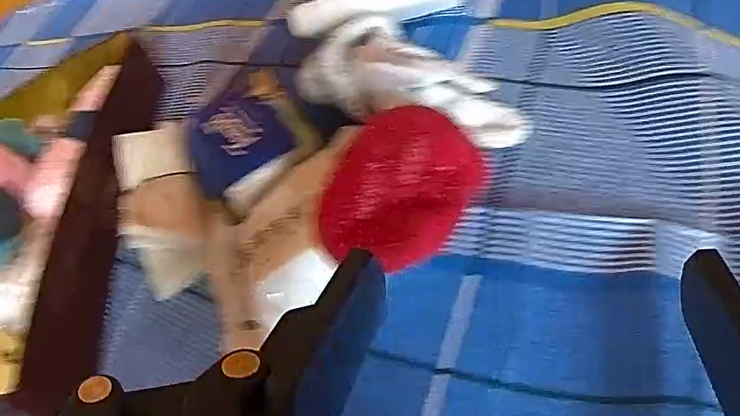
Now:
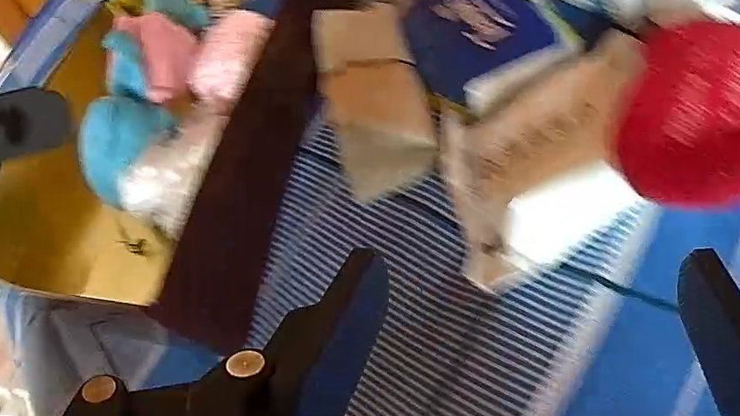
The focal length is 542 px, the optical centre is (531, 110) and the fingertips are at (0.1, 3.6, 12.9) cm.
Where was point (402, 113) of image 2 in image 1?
[184, 219]
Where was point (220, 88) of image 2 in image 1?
[47, 209]
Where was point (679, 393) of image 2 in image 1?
out of view
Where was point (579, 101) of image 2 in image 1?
[309, 193]
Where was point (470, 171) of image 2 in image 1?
[233, 263]
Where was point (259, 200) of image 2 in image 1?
[87, 305]
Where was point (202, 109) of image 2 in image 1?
[35, 229]
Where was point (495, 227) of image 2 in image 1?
[250, 308]
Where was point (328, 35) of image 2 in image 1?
[125, 156]
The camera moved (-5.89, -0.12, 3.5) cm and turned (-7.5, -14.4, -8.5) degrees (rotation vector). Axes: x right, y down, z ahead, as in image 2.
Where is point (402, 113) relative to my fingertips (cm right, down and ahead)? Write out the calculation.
Match in image 1: (184, 219)
Lens distortion: too large to triangulate
Depth ≈ 21.9 cm
Right of the camera = (x − centre x) × depth / focal length = (402 − 531) × 21.9 / 542 = -5.2 cm
Down from the camera = (y − centre y) × depth / focal length = (113 − 110) × 21.9 / 542 = 0.1 cm
From the fingertips = (right, down, depth) − fingertips = (-5.2, 0.1, 21.9) − (0.1, 3.6, 12.9) = (-5.3, -3.5, 9.0) cm
Would closing now pinch that exact spot? no
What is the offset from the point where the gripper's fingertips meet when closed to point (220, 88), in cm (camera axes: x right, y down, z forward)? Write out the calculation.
Match in image 1: (47, 209)
Lens distortion: too large to triangulate
Depth ≈ 25.1 cm
Right of the camera ≈ -16.3 cm
Down from the camera ≈ -1.2 cm
From the fingertips = (right, down, depth) − fingertips = (-16.3, -1.2, 25.1) − (0.1, 3.6, 12.9) = (-16.4, -4.8, 12.2) cm
Would closing now pinch that exact spot? no
